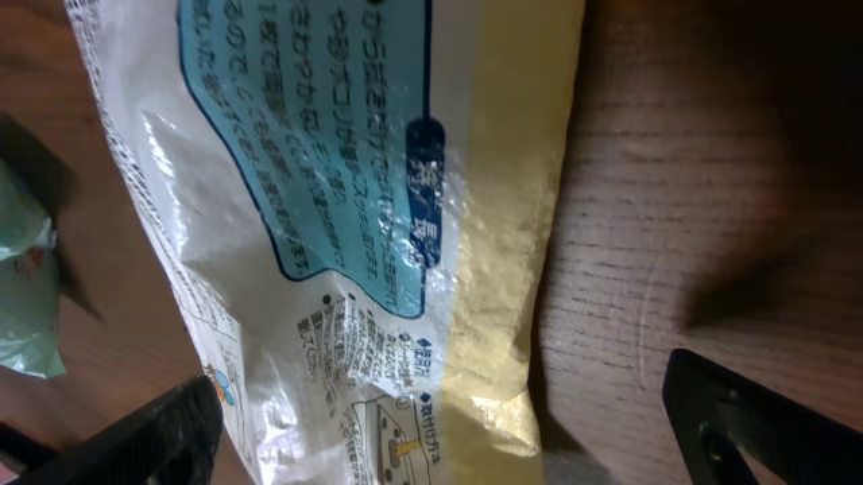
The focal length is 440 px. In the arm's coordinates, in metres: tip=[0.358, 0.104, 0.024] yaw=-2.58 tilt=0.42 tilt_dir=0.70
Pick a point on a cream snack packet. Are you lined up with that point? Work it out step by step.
Cream snack packet: pixel (337, 128)
Spot straight below the gripper: (448, 363)
Offset right in the picture ≈ -0.015 m
Offset up in the picture ≈ 0.058 m
Picture right, in the arm's axes = (cos(yaw), sin(yaw)) = (cos(-2.58), sin(-2.58)) = (-0.846, -0.533)
Picture up, in the arm's axes = (-sin(yaw), cos(yaw)) = (0.533, -0.846)
Move = offset right × picture right + offset up × picture up = -0.015 × (-0.846, -0.533) + 0.058 × (0.533, -0.846) = (0.044, -0.041) m
New position = tip + move = (0.358, 0.104) + (0.044, -0.041) = (0.402, 0.063) m
Distance to move = √(0.044² + (-0.041)²) = 0.060 m
Lined up (within 0.02 m)? 0.060 ≥ 0.02, so no
